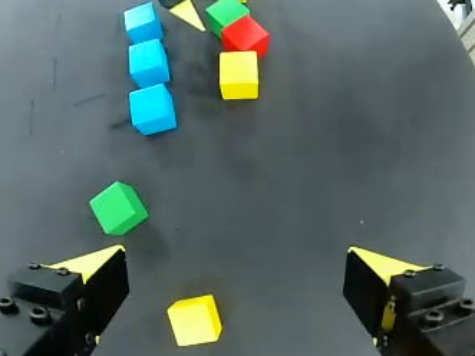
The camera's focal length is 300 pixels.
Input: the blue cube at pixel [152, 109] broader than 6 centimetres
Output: No
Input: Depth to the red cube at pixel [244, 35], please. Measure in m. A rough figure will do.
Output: 0.25 metres
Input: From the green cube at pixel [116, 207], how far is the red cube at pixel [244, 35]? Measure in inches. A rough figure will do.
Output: 7 inches
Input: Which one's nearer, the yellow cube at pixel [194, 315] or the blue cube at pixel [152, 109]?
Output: The yellow cube
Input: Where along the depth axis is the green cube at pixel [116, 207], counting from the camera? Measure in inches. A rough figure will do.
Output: 8 inches
